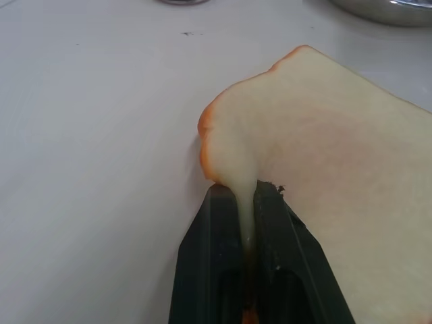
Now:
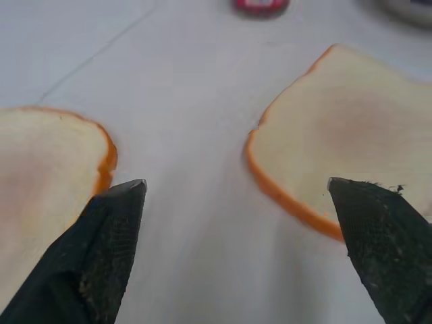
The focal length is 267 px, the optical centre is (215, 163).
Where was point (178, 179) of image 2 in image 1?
[21, 240]
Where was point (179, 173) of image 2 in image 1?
[26, 230]
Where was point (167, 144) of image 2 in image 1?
[19, 183]
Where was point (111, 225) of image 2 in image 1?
on the gripper
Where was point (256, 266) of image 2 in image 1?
out of view
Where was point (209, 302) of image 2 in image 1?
out of view
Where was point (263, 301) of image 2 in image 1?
out of view
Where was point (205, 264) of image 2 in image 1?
out of view
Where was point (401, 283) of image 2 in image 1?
on the gripper
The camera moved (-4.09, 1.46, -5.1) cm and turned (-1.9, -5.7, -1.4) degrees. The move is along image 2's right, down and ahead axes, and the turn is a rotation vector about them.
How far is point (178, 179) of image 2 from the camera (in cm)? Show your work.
Same point in image 1: (21, 240)
Lens distortion: small
Corrected for the turn = (21, 240) rotated by (1.9, 5.7, 1.4) degrees = (59, 222)
Shift in x = 59 - 178 = -119 px
Pixels from centre = 59 - 215 = -156 px
Depth = (focal length * move right - pixels from centre * move ahead) / shift = (267 * (-4.09) - (-156) * (-5.1)) / (-119) = (-1092.03 - 795.6) / (-119) = -1887.63 / (-119) = 15.9 cm
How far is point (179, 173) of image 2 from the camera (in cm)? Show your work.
Same point in image 1: (26, 230)
Lens distortion: small
Corrected for the turn = (26, 230) rotated by (1.9, 5.7, 1.4) degrees = (63, 213)
Shift in x = 63 - 179 = -116 px
Pixels from centre = 63 - 215 = -152 px
Depth = (focal length * move right - pixels from centre * move ahead) / shift = (267 * (-4.09) - (-152) * (-5.1)) / (-116) = (-1092.03 - 775.2) / (-116) = -1867.23 / (-116) = 16.1 cm
